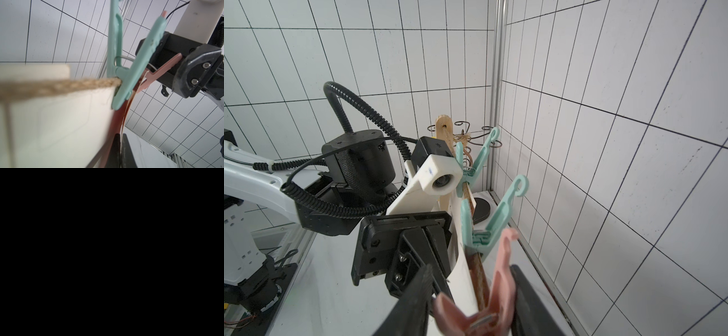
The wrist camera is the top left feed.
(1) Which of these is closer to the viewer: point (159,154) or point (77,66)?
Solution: Point (77,66).
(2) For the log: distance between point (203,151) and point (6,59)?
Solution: 969 mm.
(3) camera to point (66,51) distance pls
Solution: 377 mm.
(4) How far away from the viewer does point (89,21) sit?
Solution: 400 mm.
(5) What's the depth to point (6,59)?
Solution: 248 mm.
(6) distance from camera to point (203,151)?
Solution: 535 mm.
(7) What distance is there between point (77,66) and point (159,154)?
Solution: 674 mm.
